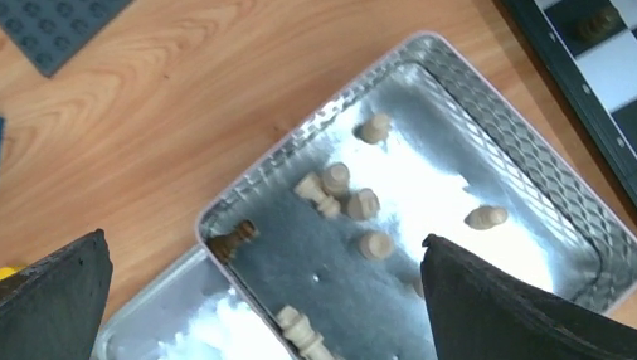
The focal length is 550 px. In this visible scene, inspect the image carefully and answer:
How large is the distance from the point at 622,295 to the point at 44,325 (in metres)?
0.275

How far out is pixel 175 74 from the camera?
0.349 meters

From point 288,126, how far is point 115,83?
11.9cm

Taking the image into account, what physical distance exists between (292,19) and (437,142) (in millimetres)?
120

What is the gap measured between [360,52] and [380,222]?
108 millimetres

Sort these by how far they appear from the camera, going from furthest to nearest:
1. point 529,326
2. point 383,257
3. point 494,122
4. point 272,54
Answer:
point 272,54 → point 494,122 → point 383,257 → point 529,326

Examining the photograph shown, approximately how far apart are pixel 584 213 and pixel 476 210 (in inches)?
2.20

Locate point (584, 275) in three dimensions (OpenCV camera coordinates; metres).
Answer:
(0.153, 0.055, 0.329)

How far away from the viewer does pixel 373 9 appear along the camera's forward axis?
351 millimetres

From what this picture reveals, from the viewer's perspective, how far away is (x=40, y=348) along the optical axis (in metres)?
0.099

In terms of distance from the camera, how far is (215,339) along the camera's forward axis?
334 mm

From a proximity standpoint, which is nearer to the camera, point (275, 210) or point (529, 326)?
point (529, 326)

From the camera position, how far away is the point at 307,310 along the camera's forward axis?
32.2 cm

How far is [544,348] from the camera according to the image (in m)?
0.088

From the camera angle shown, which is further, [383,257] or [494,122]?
[494,122]

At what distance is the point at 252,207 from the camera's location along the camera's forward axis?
1.085 feet

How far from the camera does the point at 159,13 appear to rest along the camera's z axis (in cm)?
35.2

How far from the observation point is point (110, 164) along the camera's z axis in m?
0.345

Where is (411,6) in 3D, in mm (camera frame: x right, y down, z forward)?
(58, -110, 351)

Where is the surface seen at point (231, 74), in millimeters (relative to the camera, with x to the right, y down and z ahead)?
(-57, -68, 349)

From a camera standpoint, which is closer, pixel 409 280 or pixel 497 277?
pixel 497 277

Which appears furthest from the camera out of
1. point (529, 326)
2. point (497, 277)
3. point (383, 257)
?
point (383, 257)

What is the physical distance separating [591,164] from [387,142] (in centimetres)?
12.3
